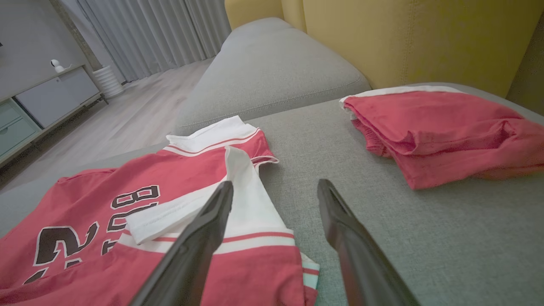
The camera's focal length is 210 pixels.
### the depth at the yellow backrest at pixel [403, 38]?
Options: 0.423 meters | 1.179 meters | 0.706 meters
0.423 meters

### depth of the spot at pixel [259, 55]
Options: 0.822 meters | 3.824 meters | 1.773 meters | 8.249 meters
0.822 meters

### What's the camera's distance to the spot at pixel [214, 165]?
Options: 0.258 meters | 0.856 meters | 0.141 meters | 0.469 meters
0.258 meters

### Is the spot at pixel [481, 259] nearer the camera than the spot at pixel [106, 199], or is it the reverse?
Options: the spot at pixel [106, 199] | the spot at pixel [481, 259]
the spot at pixel [481, 259]

### What's the depth of the spot at pixel [503, 199] in this frame?
Options: 0.163 meters | 0.266 meters
0.163 meters

### Which is farther from the spot the photo was taken from, the spot at pixel [254, 144] or the spot at pixel [319, 22]?
Options: the spot at pixel [254, 144] | the spot at pixel [319, 22]
the spot at pixel [319, 22]

